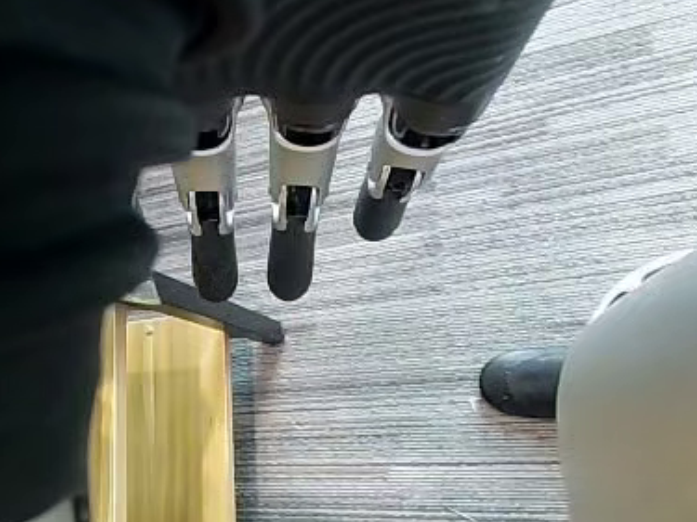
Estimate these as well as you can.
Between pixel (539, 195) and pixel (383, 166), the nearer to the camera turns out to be pixel (383, 166).
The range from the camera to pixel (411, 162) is 147 mm.
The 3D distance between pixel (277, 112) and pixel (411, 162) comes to 43 mm.
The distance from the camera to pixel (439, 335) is 578 mm.
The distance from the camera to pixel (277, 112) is 117 mm.
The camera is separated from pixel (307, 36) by 76 mm.
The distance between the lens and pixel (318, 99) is 92 mm.
